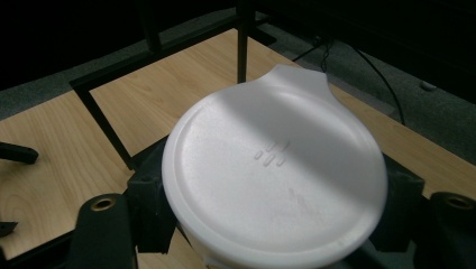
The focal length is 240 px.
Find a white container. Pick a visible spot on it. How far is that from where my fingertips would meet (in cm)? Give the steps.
Where the fingertips would meet: pixel (256, 153), depth ≈ 11.2 cm
White container: pixel (275, 175), depth ≈ 5.8 cm
Forward = object depth - fingertip depth = 5.8 - 11.2 = -5.4 cm
Right of the fingertips ≈ 0.0 cm
Down from the fingertips ≈ 0.1 cm
Straight-line distance = √(forward² + right² + down²) = √((-5.4)² + 0.0² + 0.1²) = 5.4 cm
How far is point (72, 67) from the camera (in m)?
1.287
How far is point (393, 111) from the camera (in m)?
1.270
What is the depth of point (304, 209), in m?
0.053
